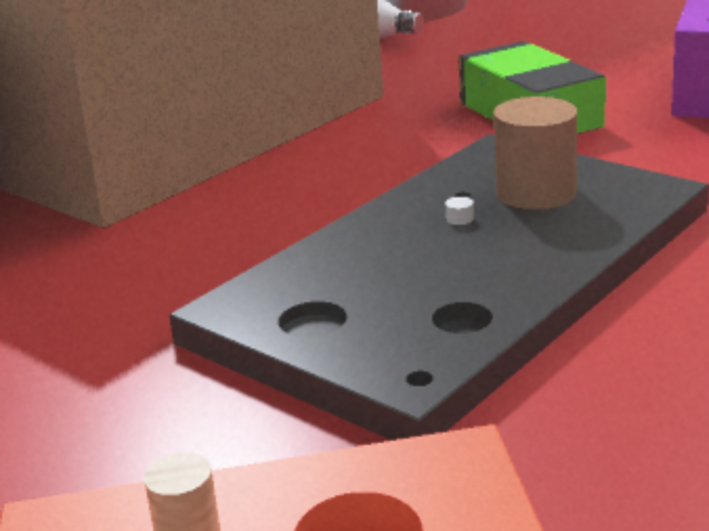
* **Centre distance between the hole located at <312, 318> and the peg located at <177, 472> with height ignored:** 129mm
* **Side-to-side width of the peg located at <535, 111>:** 29mm
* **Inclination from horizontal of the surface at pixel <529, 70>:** 0 degrees
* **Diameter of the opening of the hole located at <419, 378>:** 8mm
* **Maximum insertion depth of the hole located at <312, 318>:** 5mm
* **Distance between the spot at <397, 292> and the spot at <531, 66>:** 180mm
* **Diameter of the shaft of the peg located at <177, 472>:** 12mm
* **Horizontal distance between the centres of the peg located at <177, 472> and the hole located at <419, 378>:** 104mm
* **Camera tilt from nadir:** 62 degrees
